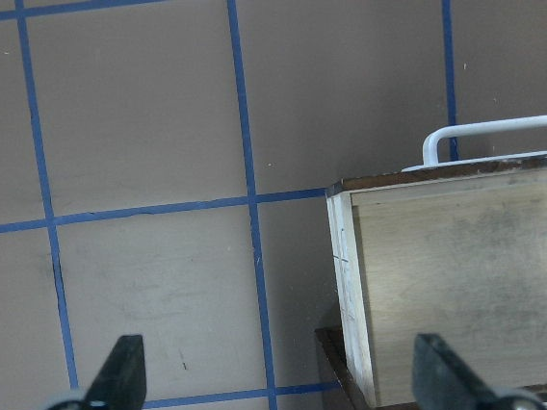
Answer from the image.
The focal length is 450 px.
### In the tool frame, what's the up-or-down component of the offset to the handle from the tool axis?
76 mm up

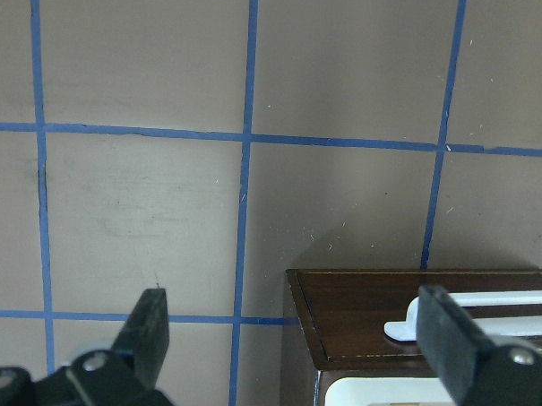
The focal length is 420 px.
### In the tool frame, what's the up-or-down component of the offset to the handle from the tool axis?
128 mm down

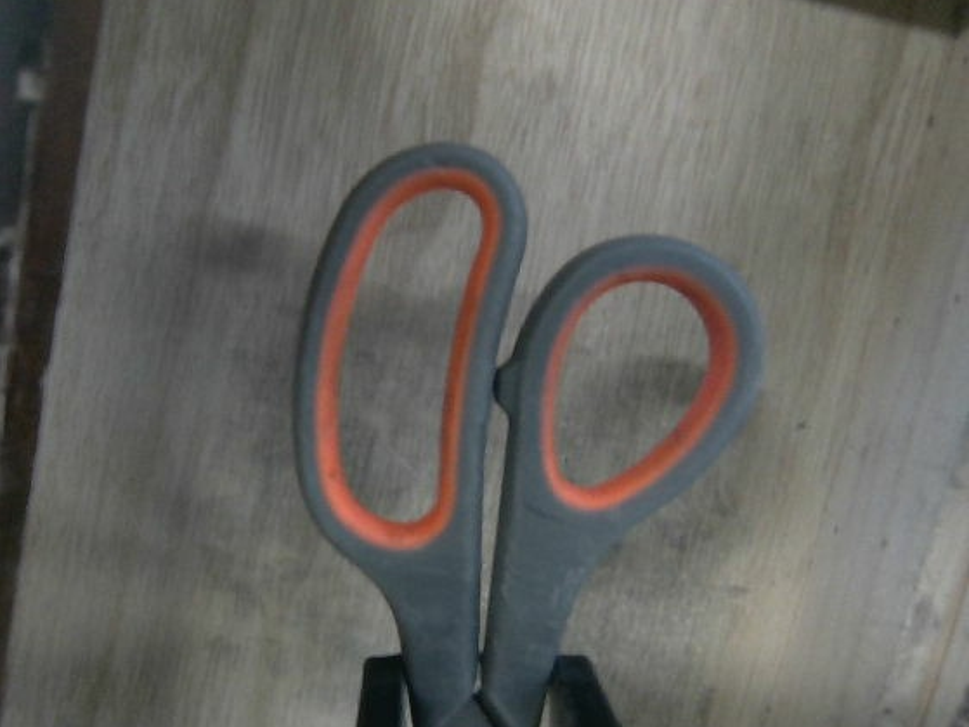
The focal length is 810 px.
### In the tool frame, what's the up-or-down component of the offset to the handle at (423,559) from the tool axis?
36 mm up

